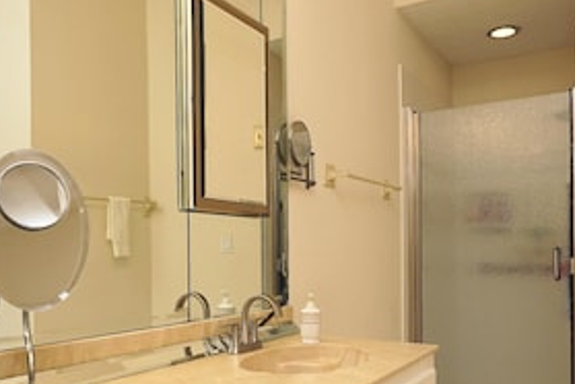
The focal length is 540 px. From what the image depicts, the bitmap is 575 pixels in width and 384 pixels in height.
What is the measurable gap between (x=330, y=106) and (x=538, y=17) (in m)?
1.59

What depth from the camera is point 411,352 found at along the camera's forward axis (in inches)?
60.5

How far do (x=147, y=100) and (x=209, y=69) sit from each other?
30cm

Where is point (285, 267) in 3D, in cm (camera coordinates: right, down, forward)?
(-1, 28, 195)

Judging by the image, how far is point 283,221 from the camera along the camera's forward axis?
1.97m

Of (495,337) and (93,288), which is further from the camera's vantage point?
(495,337)

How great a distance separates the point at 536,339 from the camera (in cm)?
272

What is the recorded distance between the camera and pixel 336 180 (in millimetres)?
2387

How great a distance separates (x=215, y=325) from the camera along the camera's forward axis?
1.62 m

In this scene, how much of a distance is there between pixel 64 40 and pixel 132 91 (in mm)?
212

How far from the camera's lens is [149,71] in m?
1.48

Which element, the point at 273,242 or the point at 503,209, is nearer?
the point at 273,242

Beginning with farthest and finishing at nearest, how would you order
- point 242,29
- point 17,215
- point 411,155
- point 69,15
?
point 411,155 > point 242,29 > point 69,15 > point 17,215

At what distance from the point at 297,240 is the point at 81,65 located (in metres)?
1.04

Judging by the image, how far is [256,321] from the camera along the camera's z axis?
1.63 metres

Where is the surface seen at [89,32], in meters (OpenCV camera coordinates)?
(-0.47, -0.37, 1.32)

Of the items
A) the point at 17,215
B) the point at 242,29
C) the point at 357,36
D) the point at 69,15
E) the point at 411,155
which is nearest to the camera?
the point at 17,215

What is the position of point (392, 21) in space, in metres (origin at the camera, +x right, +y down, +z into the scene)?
(0.55, -0.88, 3.05)

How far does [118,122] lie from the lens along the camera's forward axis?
1365 mm

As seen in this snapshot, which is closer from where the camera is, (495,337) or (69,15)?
(69,15)

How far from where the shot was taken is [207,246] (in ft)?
5.44

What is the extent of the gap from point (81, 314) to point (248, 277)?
686mm

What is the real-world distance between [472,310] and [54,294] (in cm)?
240
